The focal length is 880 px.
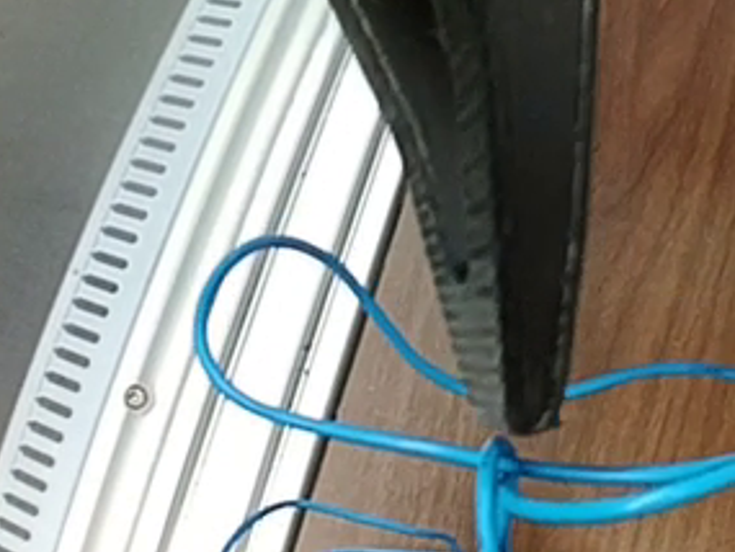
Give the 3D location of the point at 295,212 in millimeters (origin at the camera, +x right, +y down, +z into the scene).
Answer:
(-29, -25, 357)

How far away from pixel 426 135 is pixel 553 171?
0.085 ft

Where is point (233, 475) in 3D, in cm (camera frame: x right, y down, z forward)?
(-5.2, 7.7, 32.9)

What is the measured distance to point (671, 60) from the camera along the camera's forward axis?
35.1 cm

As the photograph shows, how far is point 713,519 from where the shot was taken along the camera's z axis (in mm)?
294

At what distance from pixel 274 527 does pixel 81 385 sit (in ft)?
0.322

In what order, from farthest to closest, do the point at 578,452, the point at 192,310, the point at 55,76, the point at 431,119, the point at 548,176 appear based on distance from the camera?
the point at 55,76 → the point at 192,310 → the point at 578,452 → the point at 431,119 → the point at 548,176

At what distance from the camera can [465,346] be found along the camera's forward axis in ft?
0.277

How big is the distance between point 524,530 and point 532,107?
267 mm

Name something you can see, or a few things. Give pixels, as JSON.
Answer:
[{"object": "blue cable", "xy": [504, 481]}]

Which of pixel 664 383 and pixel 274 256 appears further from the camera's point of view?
pixel 274 256

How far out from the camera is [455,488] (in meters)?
0.314

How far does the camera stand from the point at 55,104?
1.288 ft

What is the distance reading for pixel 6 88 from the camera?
1.314ft

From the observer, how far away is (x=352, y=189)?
356mm

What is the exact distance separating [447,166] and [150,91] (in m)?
0.323

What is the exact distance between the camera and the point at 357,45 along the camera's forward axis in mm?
100

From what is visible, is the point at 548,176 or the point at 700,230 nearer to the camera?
the point at 548,176
